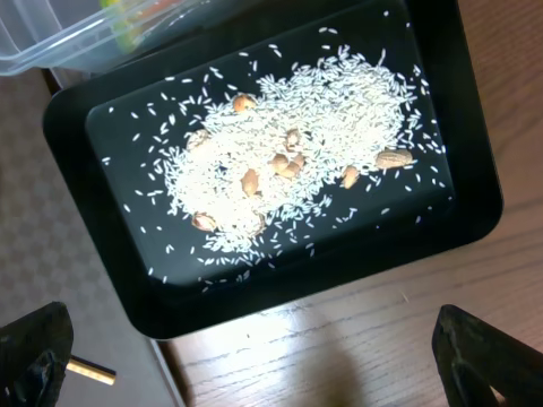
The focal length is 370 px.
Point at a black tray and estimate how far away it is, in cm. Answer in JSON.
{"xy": [440, 216], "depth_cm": 28.5}
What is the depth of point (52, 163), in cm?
28.3
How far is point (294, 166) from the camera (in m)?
0.278
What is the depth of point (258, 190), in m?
0.282
